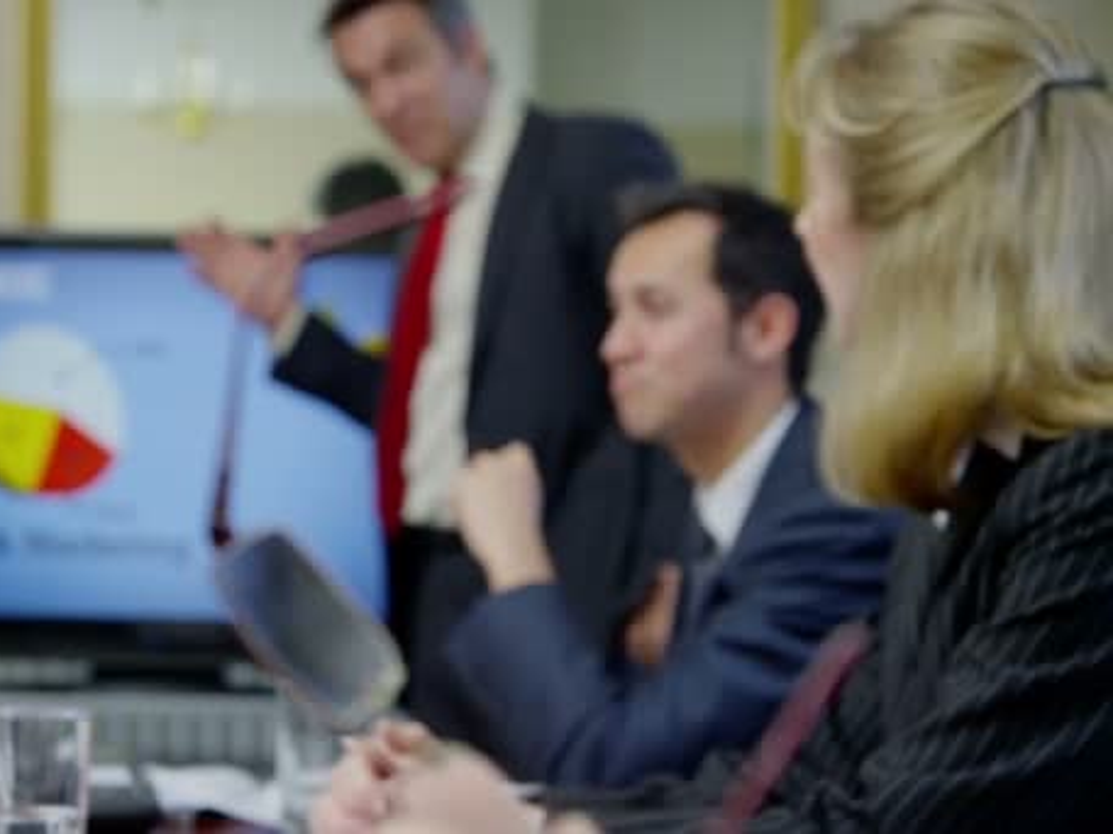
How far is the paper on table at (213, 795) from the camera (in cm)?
230.7
